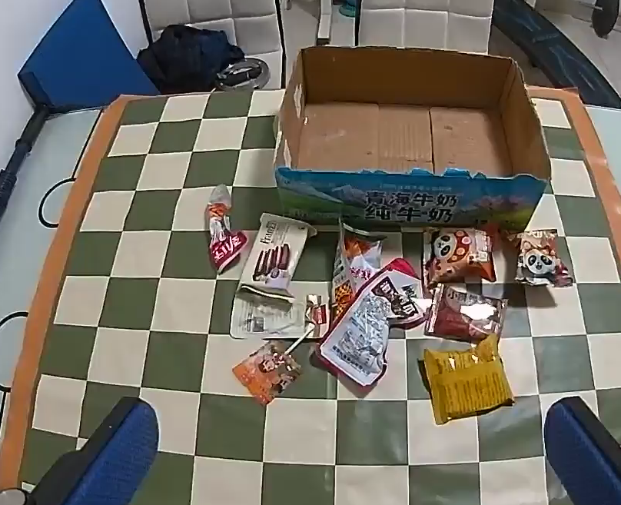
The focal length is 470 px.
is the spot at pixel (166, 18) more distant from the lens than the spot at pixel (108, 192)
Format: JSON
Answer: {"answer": true}
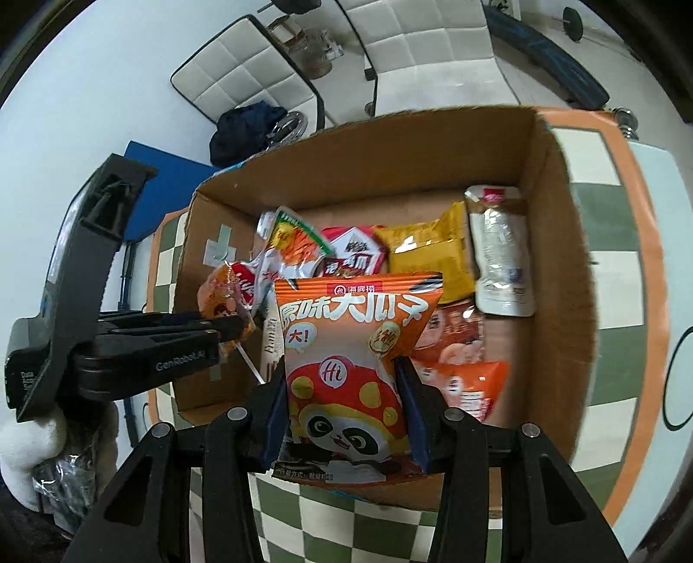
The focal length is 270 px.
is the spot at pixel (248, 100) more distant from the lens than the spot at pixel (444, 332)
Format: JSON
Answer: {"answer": true}
